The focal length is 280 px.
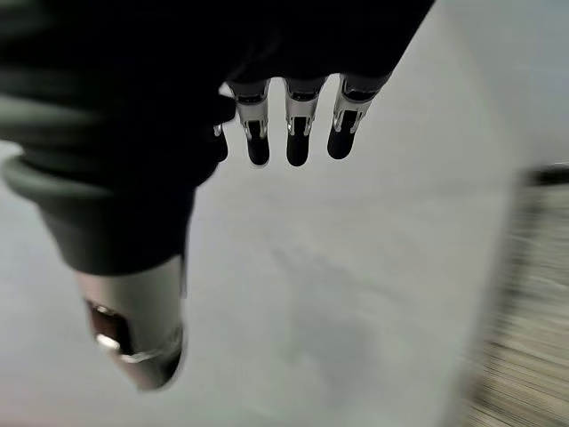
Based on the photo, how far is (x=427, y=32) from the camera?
0.462 metres

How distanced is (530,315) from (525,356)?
0.287 feet

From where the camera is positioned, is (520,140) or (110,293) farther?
(520,140)

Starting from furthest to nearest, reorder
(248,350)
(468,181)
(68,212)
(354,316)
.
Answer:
1. (468,181)
2. (354,316)
3. (248,350)
4. (68,212)

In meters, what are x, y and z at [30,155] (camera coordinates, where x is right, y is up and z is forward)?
(-0.044, 0.013, 0.052)

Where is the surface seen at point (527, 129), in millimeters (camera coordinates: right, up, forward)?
(518, 195, 563)

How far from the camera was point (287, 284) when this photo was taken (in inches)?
14.00

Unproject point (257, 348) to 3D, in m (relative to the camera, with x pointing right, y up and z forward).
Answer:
(-0.015, -0.146, 0.338)

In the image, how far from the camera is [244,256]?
0.329m

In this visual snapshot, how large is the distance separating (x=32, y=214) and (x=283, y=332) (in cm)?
28.5

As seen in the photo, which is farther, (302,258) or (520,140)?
(520,140)

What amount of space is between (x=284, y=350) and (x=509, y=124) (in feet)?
2.065

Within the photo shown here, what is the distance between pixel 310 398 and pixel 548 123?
66.1 centimetres

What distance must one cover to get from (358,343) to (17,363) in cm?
38.8

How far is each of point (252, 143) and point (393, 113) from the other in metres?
0.339

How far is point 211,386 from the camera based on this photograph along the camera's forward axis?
313mm

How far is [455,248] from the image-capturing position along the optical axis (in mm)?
515

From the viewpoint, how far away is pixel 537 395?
0.537m

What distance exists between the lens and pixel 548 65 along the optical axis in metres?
0.450

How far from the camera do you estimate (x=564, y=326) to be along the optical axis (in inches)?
21.83

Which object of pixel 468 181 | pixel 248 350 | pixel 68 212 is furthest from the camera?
pixel 468 181

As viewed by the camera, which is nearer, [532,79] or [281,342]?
[281,342]

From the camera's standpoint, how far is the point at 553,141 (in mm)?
562
